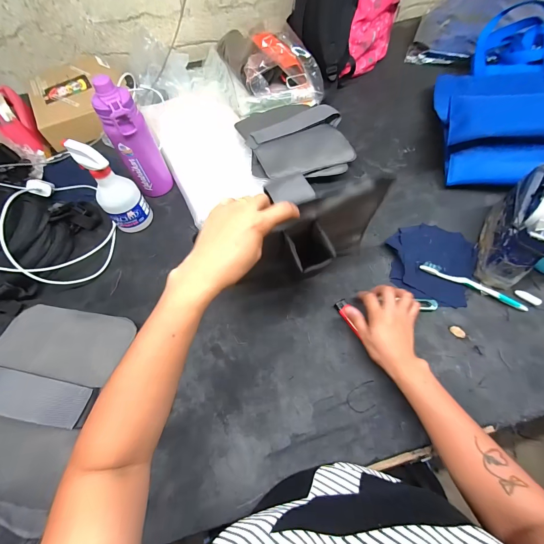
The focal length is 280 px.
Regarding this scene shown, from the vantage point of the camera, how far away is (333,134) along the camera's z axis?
2.164ft

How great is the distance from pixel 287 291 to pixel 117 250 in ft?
1.232

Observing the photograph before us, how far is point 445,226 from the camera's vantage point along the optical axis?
58.2 centimetres

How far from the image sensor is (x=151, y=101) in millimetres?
813

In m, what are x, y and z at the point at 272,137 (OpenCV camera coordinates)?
(0.001, -0.310, 0.645)

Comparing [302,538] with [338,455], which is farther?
[338,455]

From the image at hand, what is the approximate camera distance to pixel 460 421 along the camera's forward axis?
342 mm

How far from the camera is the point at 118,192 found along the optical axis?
0.534m

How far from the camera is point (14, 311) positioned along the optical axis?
0.529 meters

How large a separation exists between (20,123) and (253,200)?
773 millimetres

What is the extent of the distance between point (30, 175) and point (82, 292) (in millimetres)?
372

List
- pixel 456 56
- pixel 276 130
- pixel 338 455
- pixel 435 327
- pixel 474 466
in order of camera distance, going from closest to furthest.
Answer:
pixel 474 466 < pixel 338 455 < pixel 435 327 < pixel 276 130 < pixel 456 56

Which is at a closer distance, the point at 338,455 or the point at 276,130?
the point at 338,455

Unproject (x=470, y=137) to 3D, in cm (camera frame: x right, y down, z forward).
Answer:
(39.6, -26.8, 55.5)

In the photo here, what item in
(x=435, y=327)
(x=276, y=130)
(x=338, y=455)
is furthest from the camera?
(x=276, y=130)

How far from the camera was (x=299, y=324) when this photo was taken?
491 mm

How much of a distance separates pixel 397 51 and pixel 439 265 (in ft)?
2.601

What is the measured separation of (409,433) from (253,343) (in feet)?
0.879

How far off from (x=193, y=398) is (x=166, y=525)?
0.150m

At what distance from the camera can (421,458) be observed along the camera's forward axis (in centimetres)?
38.8

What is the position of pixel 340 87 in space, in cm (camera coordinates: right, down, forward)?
(20.4, -55.0, 83.0)

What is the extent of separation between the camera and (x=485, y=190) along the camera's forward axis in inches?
23.71
